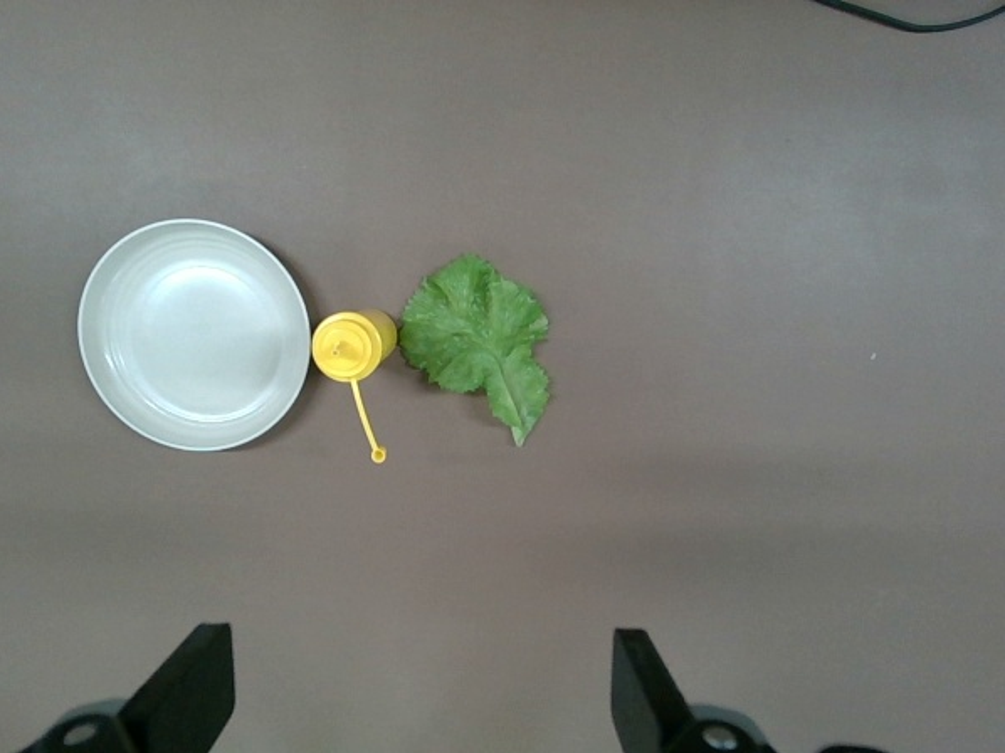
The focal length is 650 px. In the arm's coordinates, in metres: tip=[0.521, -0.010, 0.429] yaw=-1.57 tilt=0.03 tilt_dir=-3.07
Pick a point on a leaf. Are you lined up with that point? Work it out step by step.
Leaf: at (473, 328)
Going straight down, the gripper lands at: (453, 400)
Error right in the picture ≈ 0.019 m
Error up in the picture ≈ 0.066 m
Picture right, in the arm's axes = (cos(yaw), sin(yaw)) = (cos(-1.57), sin(-1.57)) = (0.001, -1.000)
Picture up, in the arm's axes = (-sin(yaw), cos(yaw)) = (1.000, 0.001)
Move = error right × picture right + error up × picture up = 0.019 × (0.001, -1.000) + 0.066 × (1.000, 0.001) = (0.066, -0.019) m
Target = tip + move = (0.521, -0.010) + (0.066, -0.019) = (0.587, -0.029) m
Length of the move = √(0.066² + (-0.019)²) = 0.069 m
Lined up (within 0.02 m)? 0.069 ≥ 0.02, so no
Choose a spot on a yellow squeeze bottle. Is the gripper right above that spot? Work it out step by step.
Yellow squeeze bottle: at (353, 343)
Going straight down, the gripper lands at: (453, 400)
Error right in the picture ≈ -0.062 m
Error up in the picture ≈ 0.061 m
Picture right, in the arm's axes = (cos(yaw), sin(yaw)) = (cos(-1.57), sin(-1.57)) = (0.001, -1.000)
Picture up, in the arm's axes = (-sin(yaw), cos(yaw)) = (1.000, 0.001)
Move = error right × picture right + error up × picture up = -0.062 × (0.001, -1.000) + 0.061 × (1.000, 0.001) = (0.061, 0.062) m
Target = tip + move = (0.521, -0.010) + (0.061, 0.062) = (0.582, 0.052) m
Length of the move = √(0.061² + 0.062²) = 0.087 m
Lined up (within 0.02 m)? 0.087 ≥ 0.02, so no
